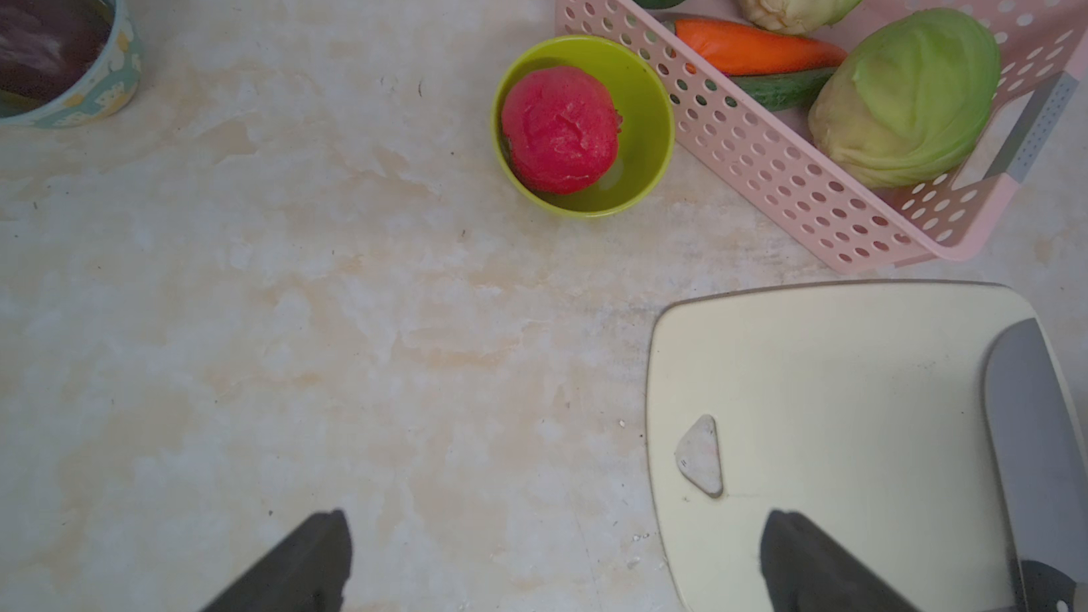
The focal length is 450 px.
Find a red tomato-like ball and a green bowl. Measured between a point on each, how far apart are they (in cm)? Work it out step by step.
Red tomato-like ball: pixel (560, 120), depth ~ 24.5 cm
Green bowl: pixel (640, 97), depth ~ 28.1 cm
Offset across the image ~ 5.8 cm
Depth offset = 28.1 - 24.5 = 3.6 cm
Distance = sqrt(offset across the image**2 + depth offset**2) = sqrt(5.8**2 + 3.6**2) = 6.8 cm
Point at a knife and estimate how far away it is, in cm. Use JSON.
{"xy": [1029, 421], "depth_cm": 29.4}
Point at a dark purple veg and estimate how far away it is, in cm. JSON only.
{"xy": [16, 23], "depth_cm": 24.3}
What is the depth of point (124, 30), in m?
0.267
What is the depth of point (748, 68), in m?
0.308
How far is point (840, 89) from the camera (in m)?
0.271
